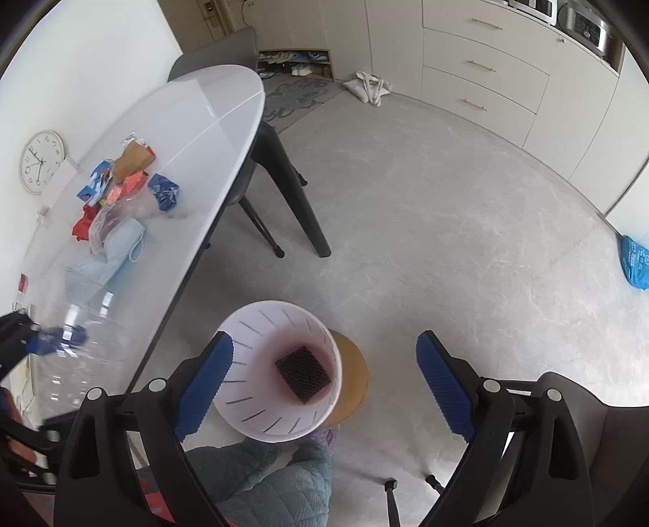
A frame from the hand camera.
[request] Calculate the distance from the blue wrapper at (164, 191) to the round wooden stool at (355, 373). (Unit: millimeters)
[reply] 571
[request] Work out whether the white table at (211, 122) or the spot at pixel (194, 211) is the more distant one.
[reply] white table at (211, 122)
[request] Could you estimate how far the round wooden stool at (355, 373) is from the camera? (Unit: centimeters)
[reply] 59.5
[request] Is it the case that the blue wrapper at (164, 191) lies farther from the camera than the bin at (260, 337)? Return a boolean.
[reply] false
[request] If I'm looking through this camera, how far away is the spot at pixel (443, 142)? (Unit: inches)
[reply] 48.3
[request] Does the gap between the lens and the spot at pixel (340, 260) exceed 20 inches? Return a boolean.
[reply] true
